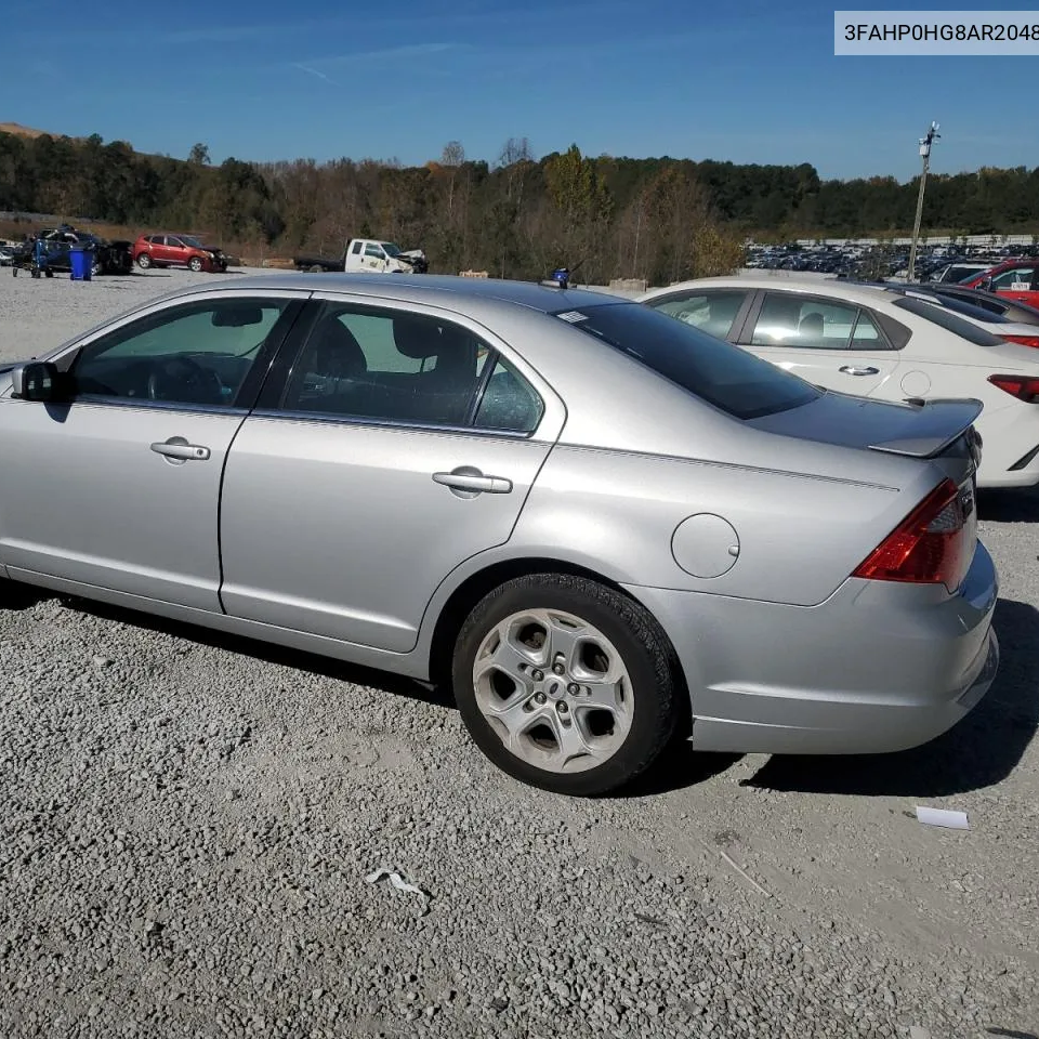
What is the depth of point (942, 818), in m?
3.539
